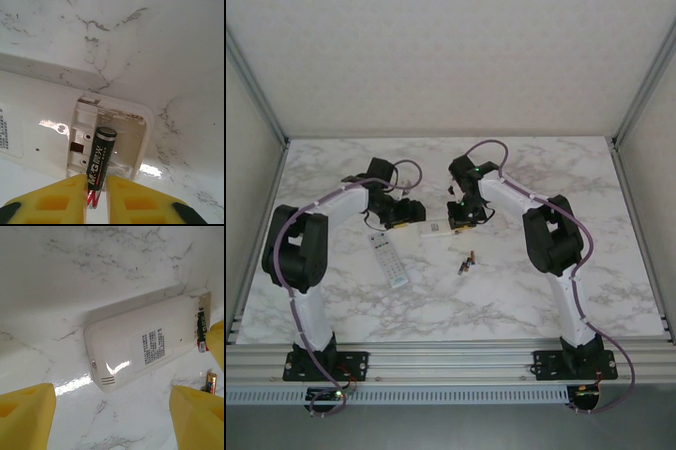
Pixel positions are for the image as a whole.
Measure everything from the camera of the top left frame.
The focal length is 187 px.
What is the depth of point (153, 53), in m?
0.082
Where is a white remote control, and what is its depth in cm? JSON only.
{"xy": [15, 124], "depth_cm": 9.6}
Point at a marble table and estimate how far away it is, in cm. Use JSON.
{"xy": [181, 53], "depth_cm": 7.9}
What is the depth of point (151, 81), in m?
0.087
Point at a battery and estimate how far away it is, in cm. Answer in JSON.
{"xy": [101, 157], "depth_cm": 9.1}
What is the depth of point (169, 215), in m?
0.056
